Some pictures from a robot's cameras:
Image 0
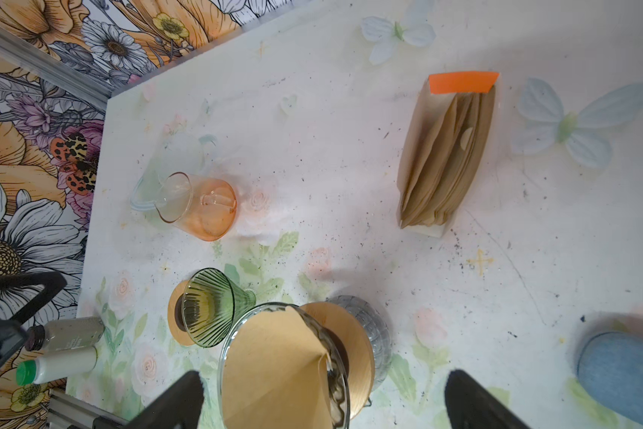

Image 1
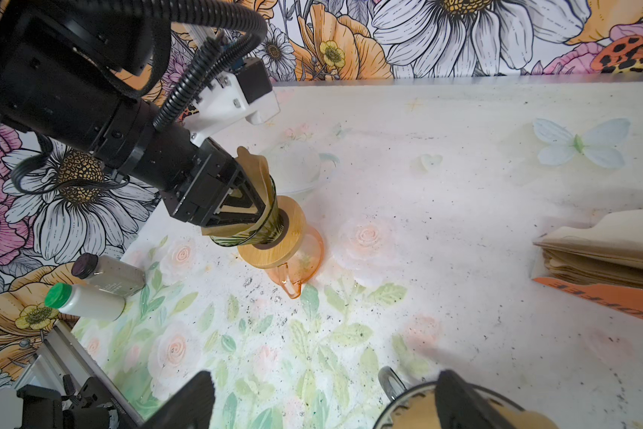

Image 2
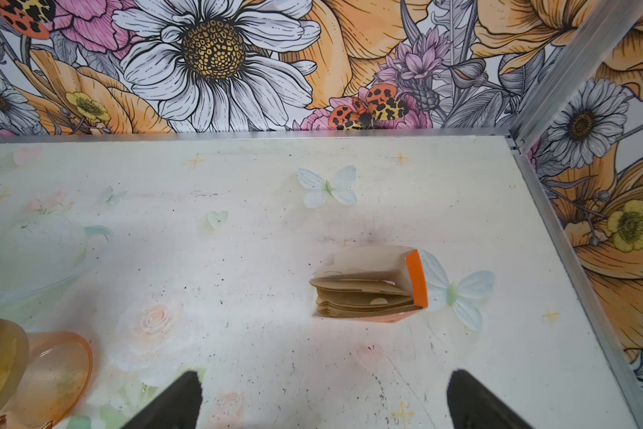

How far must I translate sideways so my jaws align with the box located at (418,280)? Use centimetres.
From here, 9.1 cm right.

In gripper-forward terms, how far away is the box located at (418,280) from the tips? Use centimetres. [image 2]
13.6 cm.

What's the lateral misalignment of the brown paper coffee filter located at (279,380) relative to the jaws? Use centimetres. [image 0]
Maybe 3.7 cm left.

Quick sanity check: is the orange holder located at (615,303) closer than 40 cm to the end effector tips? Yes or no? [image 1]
yes

